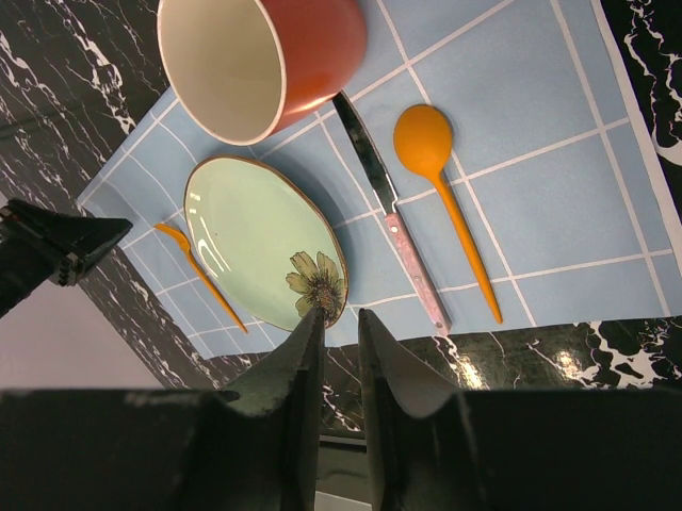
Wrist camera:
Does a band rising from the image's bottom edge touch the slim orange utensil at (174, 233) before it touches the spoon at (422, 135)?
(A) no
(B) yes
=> (B) yes
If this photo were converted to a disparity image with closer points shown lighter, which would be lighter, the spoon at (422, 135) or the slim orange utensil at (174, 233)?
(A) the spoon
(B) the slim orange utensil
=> (A) the spoon
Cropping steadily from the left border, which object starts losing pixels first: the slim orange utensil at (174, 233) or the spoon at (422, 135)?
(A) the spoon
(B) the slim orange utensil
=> (B) the slim orange utensil
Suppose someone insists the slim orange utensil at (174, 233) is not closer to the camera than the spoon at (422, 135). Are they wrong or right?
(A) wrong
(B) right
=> (B) right
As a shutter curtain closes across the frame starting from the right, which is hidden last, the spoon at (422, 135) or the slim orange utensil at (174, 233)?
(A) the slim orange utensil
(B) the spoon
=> (A) the slim orange utensil
